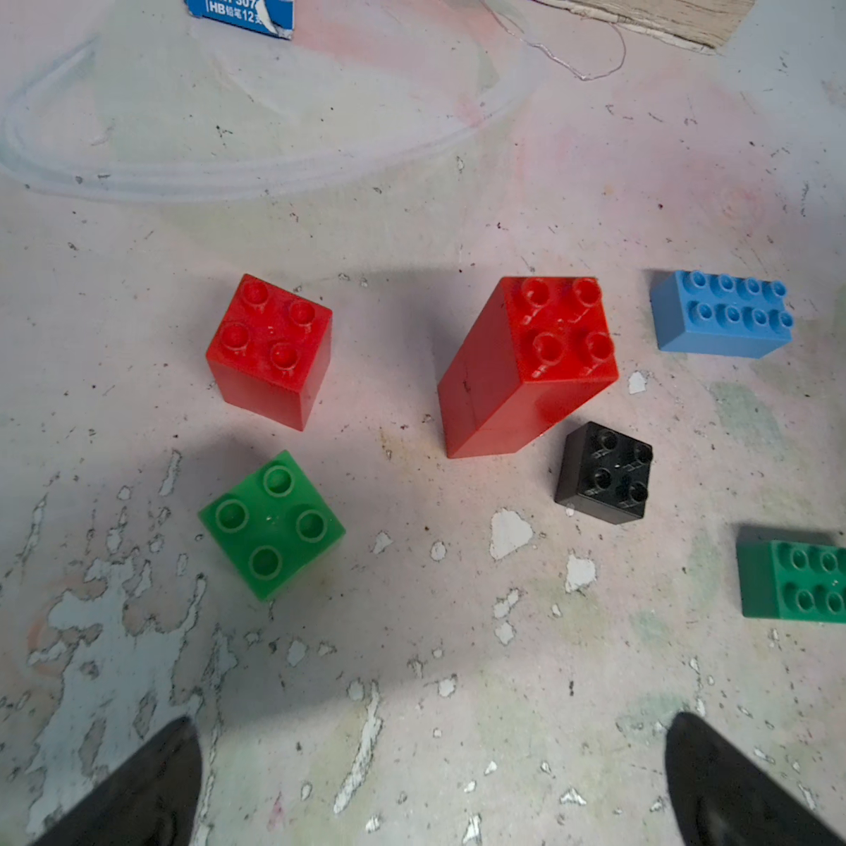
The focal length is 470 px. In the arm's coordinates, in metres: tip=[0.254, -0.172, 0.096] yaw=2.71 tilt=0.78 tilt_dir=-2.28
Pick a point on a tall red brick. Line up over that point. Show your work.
Tall red brick: at (525, 367)
Where the gripper would land: (372, 663)
Gap right in the picture ≈ 0.029 m
Gap up in the picture ≈ 0.080 m
Picture right, in the arm's axes = (cos(yaw), sin(yaw)) = (cos(2.71), sin(2.71)) = (-0.908, 0.418)
Picture up, in the arm's axes = (-sin(yaw), cos(yaw)) = (-0.418, -0.908)
Move = gap right · picture right + gap up · picture up = 0.029 · (-0.908, 0.418) + 0.080 · (-0.418, -0.908) = (-0.060, -0.061) m
Goal = tip + move = (0.254, -0.172) + (-0.060, -0.061) = (0.194, -0.233) m
Distance to move = √((-0.060)² + (-0.061)²) = 0.086 m
Already lined up (within 0.02 m)? 0.086 ≥ 0.02, so no
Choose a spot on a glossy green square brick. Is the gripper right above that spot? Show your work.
Glossy green square brick: at (272, 524)
Where the gripper would land: (372, 663)
Gap right in the picture ≈ -0.037 m
Gap up in the picture ≈ 0.042 m
Picture right, in the arm's axes = (cos(yaw), sin(yaw)) = (cos(2.71), sin(2.71)) = (-0.908, 0.418)
Picture up, in the arm's axes = (-sin(yaw), cos(yaw)) = (-0.418, -0.908)
Move = gap right · picture right + gap up · picture up = -0.037 · (-0.908, 0.418) + 0.042 · (-0.418, -0.908) = (0.016, -0.054) m
Goal = tip + move = (0.254, -0.172) + (0.016, -0.054) = (0.270, -0.226) m
Distance to move = √(0.016² + (-0.054)²) = 0.056 m
Lined up (within 0.02 m)? 0.056 ≥ 0.02, so no
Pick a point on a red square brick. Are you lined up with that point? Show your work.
Red square brick: at (270, 350)
Where the gripper would land: (372, 663)
Gap right in the picture ≈ -0.042 m
Gap up in the picture ≈ 0.096 m
Picture right, in the arm's axes = (cos(yaw), sin(yaw)) = (cos(2.71), sin(2.71)) = (-0.908, 0.418)
Picture up, in the arm's axes = (-sin(yaw), cos(yaw)) = (-0.418, -0.908)
Move = gap right · picture right + gap up · picture up = -0.042 · (-0.908, 0.418) + 0.096 · (-0.418, -0.908) = (-0.002, -0.105) m
Goal = tip + move = (0.254, -0.172) + (-0.002, -0.105) = (0.252, -0.277) m
Distance to move = √((-0.002)² + (-0.105)²) = 0.105 m
Lined up (within 0.02 m)? 0.105 ≥ 0.02, so no
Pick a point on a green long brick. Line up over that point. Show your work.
Green long brick: at (818, 581)
Where the gripper would land: (372, 663)
Gap right in the picture ≈ 0.193 m
Gap up in the picture ≈ 0.027 m
Picture right, in the arm's axes = (cos(yaw), sin(yaw)) = (cos(2.71), sin(2.71)) = (-0.908, 0.418)
Picture up, in the arm's axes = (-sin(yaw), cos(yaw)) = (-0.418, -0.908)
Move = gap right · picture right + gap up · picture up = 0.193 · (-0.908, 0.418) + 0.027 · (-0.418, -0.908) = (-0.187, 0.056) m
Goal = tip + move = (0.254, -0.172) + (-0.187, 0.056) = (0.067, -0.116) m
Distance to move = √((-0.187)² + 0.056²) = 0.195 m
Already lined up (within 0.02 m)? 0.195 ≥ 0.02, so no
